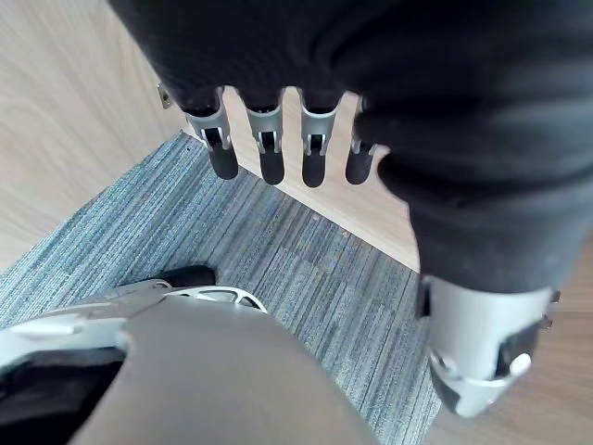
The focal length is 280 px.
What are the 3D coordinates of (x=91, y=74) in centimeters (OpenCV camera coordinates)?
(-25.3, -18.4, 33.2)

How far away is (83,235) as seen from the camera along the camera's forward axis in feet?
1.75

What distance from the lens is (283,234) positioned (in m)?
0.63

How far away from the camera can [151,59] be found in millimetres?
68

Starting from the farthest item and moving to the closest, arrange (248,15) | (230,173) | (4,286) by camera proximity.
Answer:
(4,286)
(230,173)
(248,15)

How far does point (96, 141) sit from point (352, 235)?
0.52 m

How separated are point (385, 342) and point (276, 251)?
0.32 meters

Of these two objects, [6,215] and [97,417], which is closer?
[97,417]

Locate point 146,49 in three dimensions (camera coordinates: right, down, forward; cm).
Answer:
(-3.6, -4.1, 6.4)

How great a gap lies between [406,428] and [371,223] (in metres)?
0.45

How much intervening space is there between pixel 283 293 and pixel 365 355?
0.23 m

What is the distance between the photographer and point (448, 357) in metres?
0.06

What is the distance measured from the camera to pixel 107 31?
310 mm

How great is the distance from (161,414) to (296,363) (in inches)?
2.01

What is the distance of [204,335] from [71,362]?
7.0 centimetres

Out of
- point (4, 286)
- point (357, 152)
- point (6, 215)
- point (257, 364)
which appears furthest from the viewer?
point (4, 286)

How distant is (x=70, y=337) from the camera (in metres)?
0.13

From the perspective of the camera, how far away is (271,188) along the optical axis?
65.3 cm

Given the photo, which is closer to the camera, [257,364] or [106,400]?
[106,400]

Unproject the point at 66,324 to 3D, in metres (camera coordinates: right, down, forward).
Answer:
(-0.115, 0.045, 0.135)

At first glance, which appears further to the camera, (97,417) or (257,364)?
(257,364)

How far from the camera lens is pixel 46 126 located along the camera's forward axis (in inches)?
13.02

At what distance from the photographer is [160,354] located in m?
0.10
